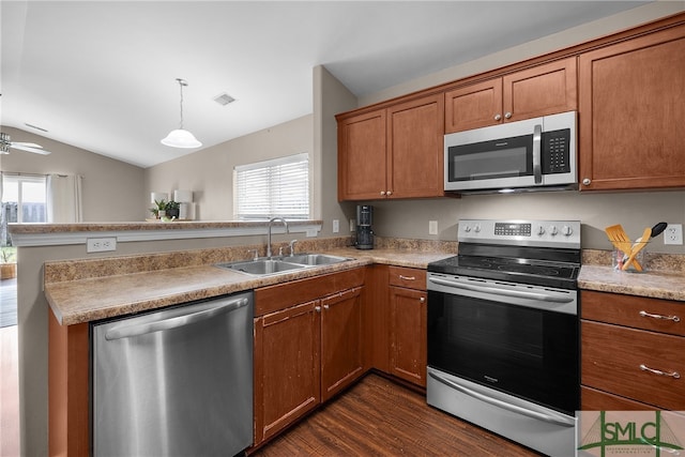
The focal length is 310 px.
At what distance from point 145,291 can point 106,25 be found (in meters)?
2.53

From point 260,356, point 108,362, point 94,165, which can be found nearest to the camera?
point 108,362

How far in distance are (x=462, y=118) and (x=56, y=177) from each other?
843 centimetres

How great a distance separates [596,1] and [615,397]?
2160 millimetres

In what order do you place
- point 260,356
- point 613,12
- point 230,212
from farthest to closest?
1. point 230,212
2. point 613,12
3. point 260,356

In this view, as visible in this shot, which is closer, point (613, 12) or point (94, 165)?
point (613, 12)

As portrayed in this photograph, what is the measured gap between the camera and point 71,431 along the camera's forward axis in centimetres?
102

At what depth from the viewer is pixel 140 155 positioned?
6.97m

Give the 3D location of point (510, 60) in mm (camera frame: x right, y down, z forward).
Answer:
(1228, -1232, 2285)

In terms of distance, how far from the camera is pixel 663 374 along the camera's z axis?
1.30m

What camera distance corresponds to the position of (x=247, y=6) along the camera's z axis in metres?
2.12

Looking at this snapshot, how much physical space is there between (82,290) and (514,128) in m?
2.42

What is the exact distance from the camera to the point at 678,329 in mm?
1277

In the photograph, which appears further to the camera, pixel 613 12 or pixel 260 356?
pixel 613 12

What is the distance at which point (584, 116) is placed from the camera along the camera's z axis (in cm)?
174

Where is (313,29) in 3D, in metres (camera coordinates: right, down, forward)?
(-0.22, -1.47, 2.31)

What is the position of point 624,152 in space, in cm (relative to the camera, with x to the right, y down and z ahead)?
(149, -40, 165)

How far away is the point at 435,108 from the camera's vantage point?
231cm

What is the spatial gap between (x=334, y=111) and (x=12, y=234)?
2338 millimetres

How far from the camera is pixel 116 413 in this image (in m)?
1.09

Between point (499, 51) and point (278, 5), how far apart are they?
163 cm

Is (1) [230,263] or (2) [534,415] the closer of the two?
(2) [534,415]

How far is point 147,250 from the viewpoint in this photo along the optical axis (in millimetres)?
1720
